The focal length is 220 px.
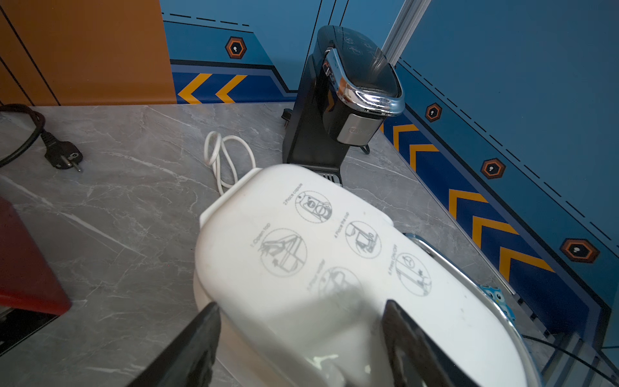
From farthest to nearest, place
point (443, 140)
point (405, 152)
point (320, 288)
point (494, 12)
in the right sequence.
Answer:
point (405, 152) > point (443, 140) > point (494, 12) > point (320, 288)

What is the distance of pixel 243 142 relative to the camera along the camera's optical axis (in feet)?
1.462

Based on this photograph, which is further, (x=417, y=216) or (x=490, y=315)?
(x=417, y=216)

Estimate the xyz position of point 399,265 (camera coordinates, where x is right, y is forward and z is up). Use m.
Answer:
(0.053, 0.119, -0.039)

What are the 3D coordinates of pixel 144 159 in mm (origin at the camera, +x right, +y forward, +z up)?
(-281, 384, 50)

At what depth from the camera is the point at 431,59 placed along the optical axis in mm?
583

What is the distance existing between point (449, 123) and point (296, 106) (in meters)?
0.429

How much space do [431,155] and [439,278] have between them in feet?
1.966

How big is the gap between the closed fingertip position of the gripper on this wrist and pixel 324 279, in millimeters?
18

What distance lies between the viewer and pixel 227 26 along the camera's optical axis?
1.462ft

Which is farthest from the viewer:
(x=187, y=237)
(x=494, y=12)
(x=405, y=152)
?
(x=405, y=152)

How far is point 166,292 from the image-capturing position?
282 millimetres

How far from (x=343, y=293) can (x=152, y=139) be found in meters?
0.458

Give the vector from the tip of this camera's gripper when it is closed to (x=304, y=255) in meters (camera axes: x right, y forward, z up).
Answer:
(0.001, 0.015, 0.019)

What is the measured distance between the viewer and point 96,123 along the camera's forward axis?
1.305 feet

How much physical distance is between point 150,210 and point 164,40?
31.0cm

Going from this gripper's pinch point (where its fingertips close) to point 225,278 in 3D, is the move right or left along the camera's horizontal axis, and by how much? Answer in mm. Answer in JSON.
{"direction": "left", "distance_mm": 35}

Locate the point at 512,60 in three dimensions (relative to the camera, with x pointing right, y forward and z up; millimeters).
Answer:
(435, 449, 251)

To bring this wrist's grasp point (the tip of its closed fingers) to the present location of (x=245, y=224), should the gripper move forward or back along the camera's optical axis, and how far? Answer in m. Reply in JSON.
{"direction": "forward", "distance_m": 0.019}

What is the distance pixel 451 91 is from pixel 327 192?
597mm

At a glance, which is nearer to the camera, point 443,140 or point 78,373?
point 78,373

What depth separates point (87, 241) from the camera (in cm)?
29.0

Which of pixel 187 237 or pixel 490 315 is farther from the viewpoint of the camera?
pixel 187 237

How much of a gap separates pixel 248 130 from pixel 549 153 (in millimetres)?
620

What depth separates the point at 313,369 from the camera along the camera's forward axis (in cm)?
8.6

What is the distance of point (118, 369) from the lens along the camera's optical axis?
23.2cm

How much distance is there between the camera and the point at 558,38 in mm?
392
